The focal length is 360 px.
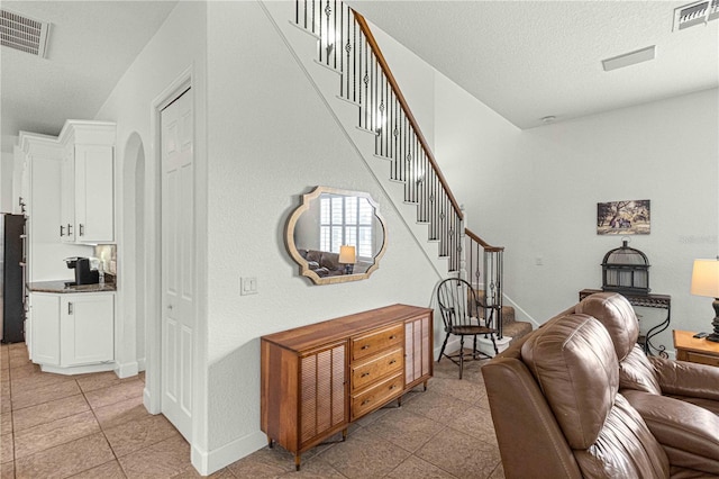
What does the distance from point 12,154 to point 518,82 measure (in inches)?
305

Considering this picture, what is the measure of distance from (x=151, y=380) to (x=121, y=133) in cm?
249

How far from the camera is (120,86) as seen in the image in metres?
3.67

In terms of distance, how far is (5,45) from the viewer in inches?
118

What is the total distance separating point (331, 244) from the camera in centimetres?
297

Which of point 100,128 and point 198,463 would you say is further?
point 100,128

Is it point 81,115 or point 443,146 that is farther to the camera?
point 443,146

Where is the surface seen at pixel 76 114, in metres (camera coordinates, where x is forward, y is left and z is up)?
(4.63, 3.67, 1.63)

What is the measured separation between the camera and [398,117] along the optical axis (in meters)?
4.22

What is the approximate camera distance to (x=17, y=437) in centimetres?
262

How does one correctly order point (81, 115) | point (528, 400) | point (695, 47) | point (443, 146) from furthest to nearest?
point (443, 146) → point (81, 115) → point (695, 47) → point (528, 400)

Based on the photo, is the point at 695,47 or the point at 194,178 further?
the point at 695,47

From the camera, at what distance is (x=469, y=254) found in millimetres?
5926

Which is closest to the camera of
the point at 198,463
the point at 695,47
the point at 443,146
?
the point at 198,463

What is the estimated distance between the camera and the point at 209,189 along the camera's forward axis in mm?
2213

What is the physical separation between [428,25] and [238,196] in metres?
1.96

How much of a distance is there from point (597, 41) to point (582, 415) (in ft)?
9.88

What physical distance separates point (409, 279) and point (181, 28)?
9.67ft

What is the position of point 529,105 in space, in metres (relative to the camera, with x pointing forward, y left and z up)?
(4.35, -2.07, 1.64)

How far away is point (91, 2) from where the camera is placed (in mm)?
2516

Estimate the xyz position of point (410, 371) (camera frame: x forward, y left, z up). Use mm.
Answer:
(3178, -455, -1176)

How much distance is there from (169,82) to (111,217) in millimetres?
2134

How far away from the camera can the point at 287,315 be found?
264 centimetres
